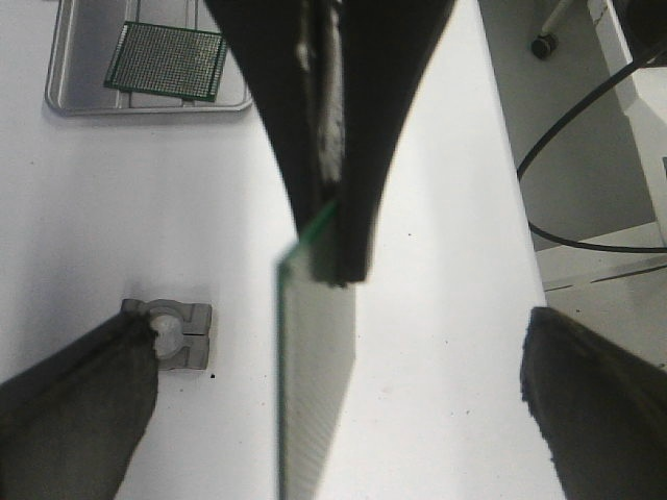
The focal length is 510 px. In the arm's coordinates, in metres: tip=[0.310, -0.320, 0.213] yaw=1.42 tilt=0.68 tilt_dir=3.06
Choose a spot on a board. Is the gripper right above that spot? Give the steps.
Board: pixel (312, 385)
Where the gripper would land: (332, 374)
Error right in the picture ≈ -0.004 m
Error up in the picture ≈ -0.003 m
Picture right, in the arm's axes = (cos(yaw), sin(yaw)) = (cos(1.42), sin(1.42)) = (0.150, 0.989)
Picture up, in the arm's axes = (-sin(yaw), cos(yaw)) = (-0.989, 0.150)
Move = error right * picture right + error up * picture up = -0.004 * (0.150, 0.989) + (-0.003) * (-0.989, 0.150) = (0.002, -0.004) m
New position = tip + move = (0.310, -0.320) + (0.002, -0.004) = (0.312, -0.324) m
Length of the move = sqrt(0.002^2 + (-0.004)^2) = 0.004 m
Lined up (within 0.02 m)? 0.004 < 0.02, so yes
